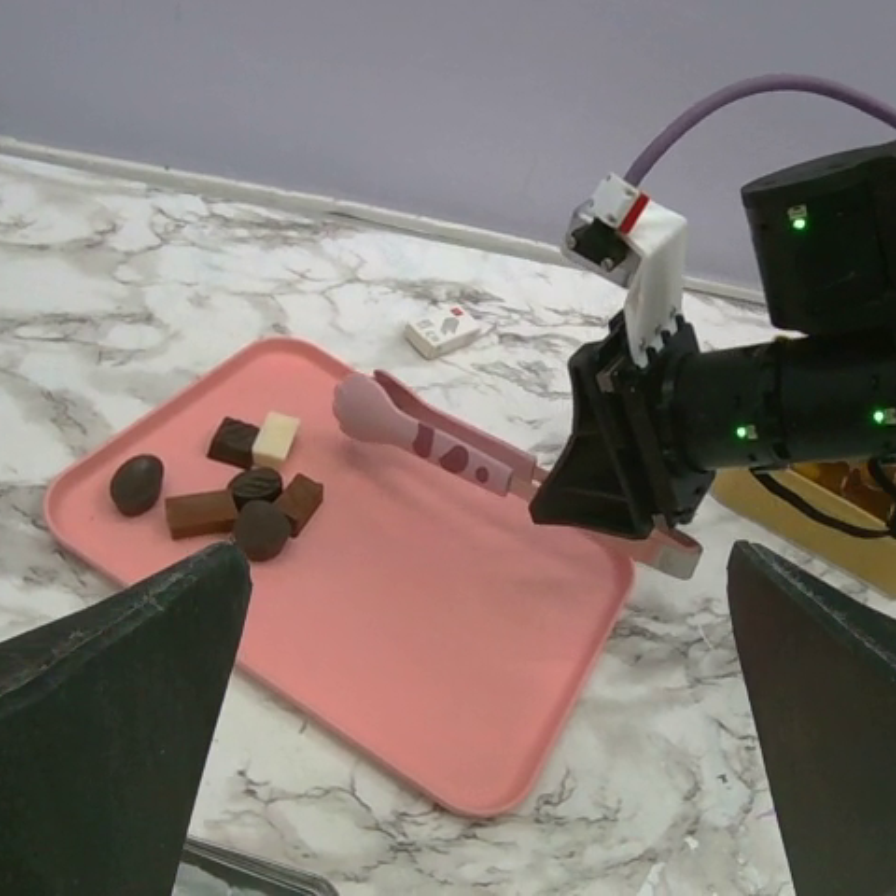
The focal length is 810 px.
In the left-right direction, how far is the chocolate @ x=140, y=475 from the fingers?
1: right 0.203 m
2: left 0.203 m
2
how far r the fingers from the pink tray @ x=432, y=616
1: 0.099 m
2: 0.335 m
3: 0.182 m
2
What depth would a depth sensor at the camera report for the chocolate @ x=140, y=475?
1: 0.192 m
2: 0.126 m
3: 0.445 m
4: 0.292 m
3
